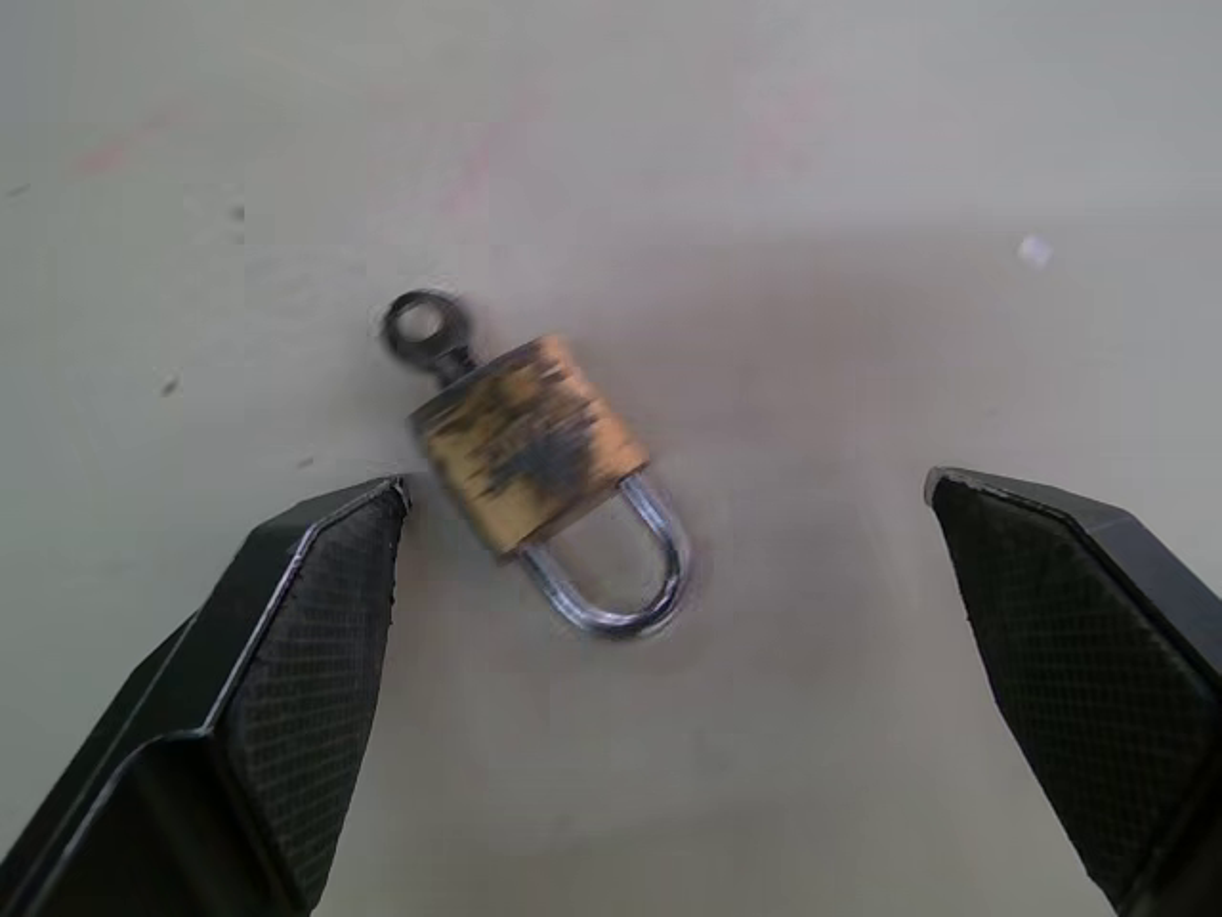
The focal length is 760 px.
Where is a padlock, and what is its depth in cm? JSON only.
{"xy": [520, 438], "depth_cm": 10.1}
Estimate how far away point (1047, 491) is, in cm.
8.1
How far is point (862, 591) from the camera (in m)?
0.109
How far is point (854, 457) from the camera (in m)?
0.118
